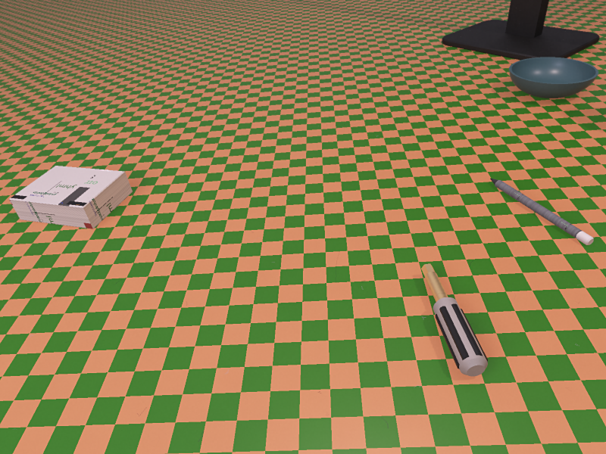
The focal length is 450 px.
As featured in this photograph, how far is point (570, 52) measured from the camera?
0.72 meters

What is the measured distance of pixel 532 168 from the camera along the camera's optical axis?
1.544 feet

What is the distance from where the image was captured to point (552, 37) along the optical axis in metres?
0.78

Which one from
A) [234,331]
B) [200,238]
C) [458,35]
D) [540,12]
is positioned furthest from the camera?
[458,35]

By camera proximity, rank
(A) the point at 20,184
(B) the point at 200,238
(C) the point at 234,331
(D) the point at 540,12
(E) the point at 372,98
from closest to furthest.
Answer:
(C) the point at 234,331
(B) the point at 200,238
(A) the point at 20,184
(E) the point at 372,98
(D) the point at 540,12

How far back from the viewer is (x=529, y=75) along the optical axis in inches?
25.44

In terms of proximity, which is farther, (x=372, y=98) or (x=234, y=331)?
(x=372, y=98)

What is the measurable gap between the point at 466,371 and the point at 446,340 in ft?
0.08

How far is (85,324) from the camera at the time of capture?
0.35m

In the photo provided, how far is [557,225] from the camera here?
389 mm

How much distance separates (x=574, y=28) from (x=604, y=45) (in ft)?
0.36

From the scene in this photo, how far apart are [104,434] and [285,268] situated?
0.578ft

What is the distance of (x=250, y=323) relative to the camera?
13.20 inches

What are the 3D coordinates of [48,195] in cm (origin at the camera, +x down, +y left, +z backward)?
(-3.2, 26.0, -46.0)

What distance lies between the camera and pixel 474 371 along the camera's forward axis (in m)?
0.28

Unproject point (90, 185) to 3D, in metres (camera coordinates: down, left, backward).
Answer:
(-0.043, 0.221, -0.469)

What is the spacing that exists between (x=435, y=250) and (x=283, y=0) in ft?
3.78

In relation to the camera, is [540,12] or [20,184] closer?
[20,184]

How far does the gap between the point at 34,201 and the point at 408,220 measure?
37.1 cm

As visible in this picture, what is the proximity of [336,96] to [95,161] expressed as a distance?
13.78 inches

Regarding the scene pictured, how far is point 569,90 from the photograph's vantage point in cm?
56.9

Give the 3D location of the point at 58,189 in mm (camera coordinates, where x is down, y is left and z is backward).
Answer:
(-39, 254, -468)

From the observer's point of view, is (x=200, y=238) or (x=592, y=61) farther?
(x=592, y=61)
